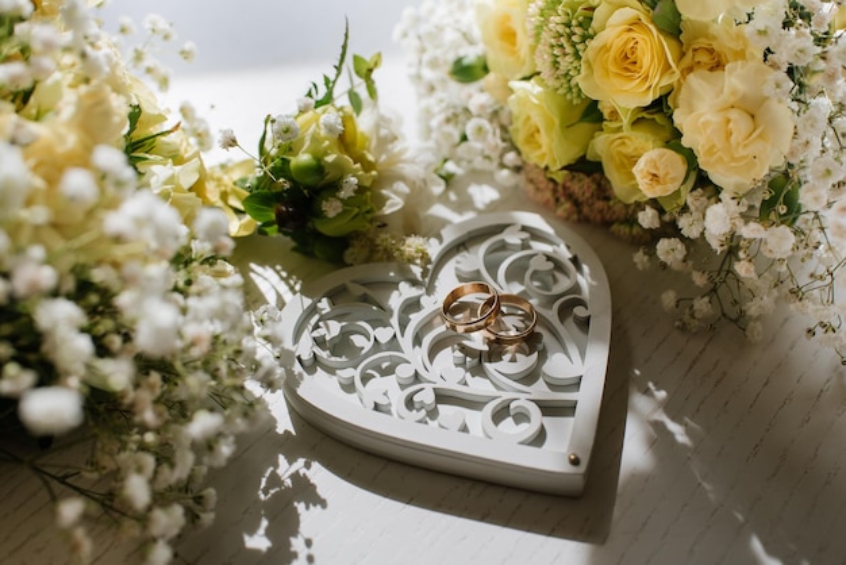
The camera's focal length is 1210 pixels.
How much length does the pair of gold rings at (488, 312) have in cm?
3.7 centimetres
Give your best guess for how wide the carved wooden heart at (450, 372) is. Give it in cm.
12.2 centimetres
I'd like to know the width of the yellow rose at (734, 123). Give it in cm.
4.1 centimetres
